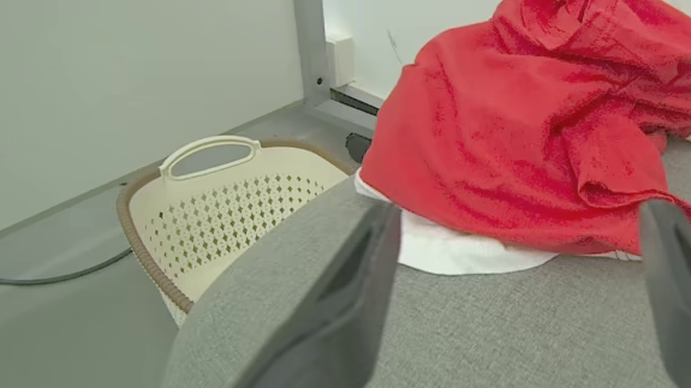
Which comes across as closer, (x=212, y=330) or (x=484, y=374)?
(x=484, y=374)

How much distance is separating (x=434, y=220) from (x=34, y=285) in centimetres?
73.3

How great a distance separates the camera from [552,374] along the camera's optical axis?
23.5 cm

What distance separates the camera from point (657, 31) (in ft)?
1.155

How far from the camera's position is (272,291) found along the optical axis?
0.322 meters

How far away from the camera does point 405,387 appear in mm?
250

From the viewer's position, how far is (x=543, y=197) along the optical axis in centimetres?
27.6

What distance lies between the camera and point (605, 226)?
25.8cm

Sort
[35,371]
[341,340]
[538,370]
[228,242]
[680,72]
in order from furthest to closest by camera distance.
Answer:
[228,242] > [35,371] > [680,72] > [538,370] > [341,340]

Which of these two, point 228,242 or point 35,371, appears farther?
point 228,242

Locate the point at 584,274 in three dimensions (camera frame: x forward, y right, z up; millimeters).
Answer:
(268, 115, -40)

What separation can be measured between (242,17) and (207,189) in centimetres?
28.9

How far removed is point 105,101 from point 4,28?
143 mm

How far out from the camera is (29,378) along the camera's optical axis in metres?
0.742

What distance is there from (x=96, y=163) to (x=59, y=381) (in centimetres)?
29.5

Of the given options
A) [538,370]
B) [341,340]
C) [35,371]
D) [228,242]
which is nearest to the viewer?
[341,340]

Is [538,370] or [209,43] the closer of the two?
[538,370]

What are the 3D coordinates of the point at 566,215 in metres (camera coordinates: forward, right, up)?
(0.273, 0.108, -0.011)

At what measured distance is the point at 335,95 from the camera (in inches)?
44.95

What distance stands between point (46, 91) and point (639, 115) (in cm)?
72.6

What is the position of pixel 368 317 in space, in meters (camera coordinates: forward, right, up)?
(0.088, 0.004, -0.018)

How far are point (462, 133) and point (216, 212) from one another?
2.000 feet

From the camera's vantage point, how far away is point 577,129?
0.983ft
